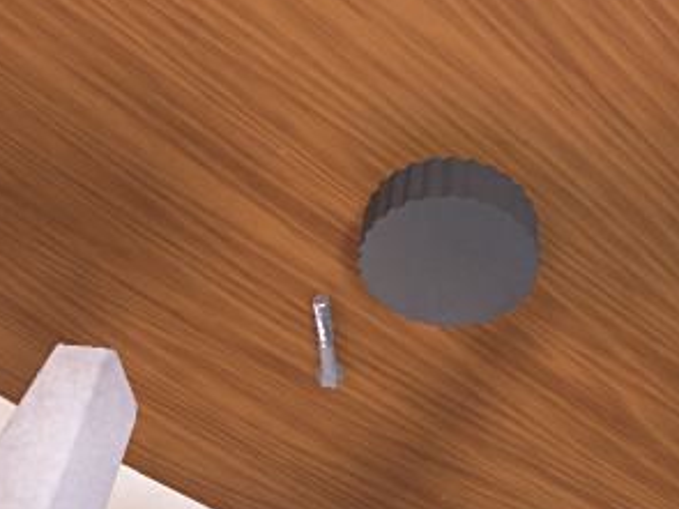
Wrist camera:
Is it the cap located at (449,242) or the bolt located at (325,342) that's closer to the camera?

The cap

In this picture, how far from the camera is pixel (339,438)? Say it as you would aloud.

Ten inches

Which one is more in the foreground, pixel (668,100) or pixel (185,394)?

Pixel (668,100)

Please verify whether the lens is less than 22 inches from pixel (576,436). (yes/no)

Yes

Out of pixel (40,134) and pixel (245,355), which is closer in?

Pixel (40,134)

